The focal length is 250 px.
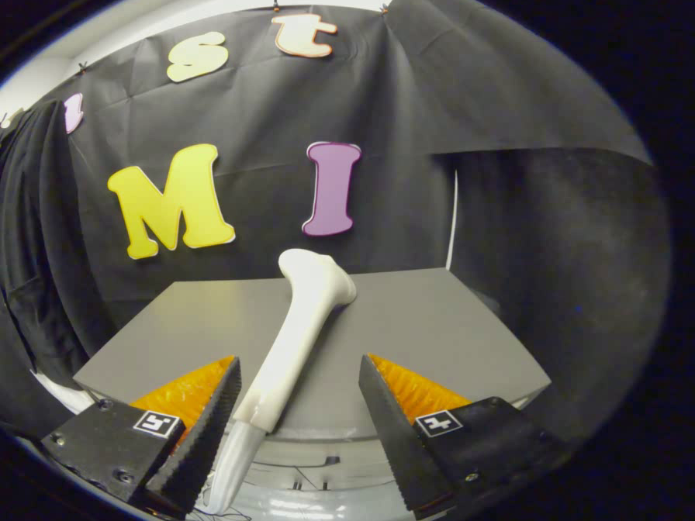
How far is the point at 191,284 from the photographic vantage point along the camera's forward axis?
15.77 inches

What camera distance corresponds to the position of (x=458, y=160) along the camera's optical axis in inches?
22.13

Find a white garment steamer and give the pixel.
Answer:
(299,337)

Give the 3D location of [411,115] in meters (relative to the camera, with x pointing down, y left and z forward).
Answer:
(-0.450, -0.196, 0.556)

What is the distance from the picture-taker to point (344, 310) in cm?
32.4

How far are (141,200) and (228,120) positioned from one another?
0.341m

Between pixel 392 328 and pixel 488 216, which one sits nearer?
pixel 392 328

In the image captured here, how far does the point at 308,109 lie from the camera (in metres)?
0.537

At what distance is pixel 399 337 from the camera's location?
0.265 metres

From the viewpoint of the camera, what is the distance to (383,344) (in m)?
0.253

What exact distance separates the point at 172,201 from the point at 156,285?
29.4 centimetres

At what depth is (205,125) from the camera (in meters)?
0.482

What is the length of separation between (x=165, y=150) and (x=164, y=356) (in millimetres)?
597

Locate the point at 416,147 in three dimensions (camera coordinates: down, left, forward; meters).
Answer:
(-0.346, -0.201, 0.596)

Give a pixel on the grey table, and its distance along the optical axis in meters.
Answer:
[421,329], 0.278 meters

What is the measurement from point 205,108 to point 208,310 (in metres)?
0.601

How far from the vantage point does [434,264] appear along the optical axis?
72.2 cm

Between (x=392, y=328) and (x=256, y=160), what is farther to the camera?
(x=256, y=160)

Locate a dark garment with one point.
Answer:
(26, 236)
